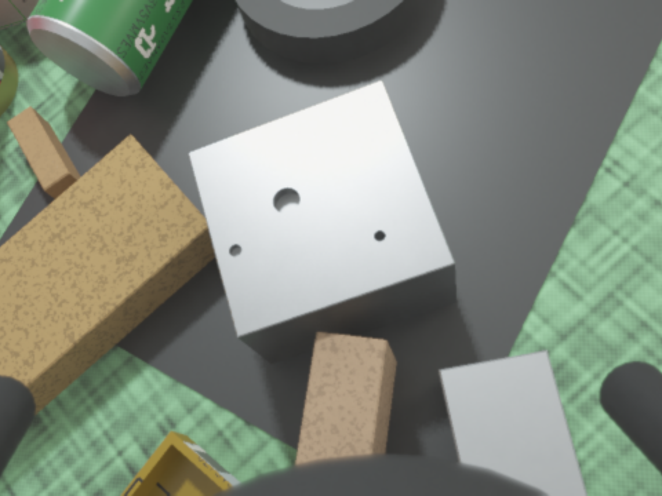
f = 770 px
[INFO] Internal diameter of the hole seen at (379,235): 5mm
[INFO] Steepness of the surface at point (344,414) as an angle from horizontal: 0 degrees
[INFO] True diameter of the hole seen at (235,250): 6mm
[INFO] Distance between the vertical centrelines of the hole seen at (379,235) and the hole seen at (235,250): 60mm
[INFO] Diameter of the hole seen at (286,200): 12mm
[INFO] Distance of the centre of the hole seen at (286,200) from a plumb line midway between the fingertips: 109mm
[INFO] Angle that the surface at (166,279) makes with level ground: 90 degrees
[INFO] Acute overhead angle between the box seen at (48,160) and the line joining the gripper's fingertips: 59 degrees
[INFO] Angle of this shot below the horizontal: 69 degrees
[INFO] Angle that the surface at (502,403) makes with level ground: 0 degrees
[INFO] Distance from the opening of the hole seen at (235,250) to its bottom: 4mm
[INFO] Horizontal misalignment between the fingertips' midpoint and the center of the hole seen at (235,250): 101mm
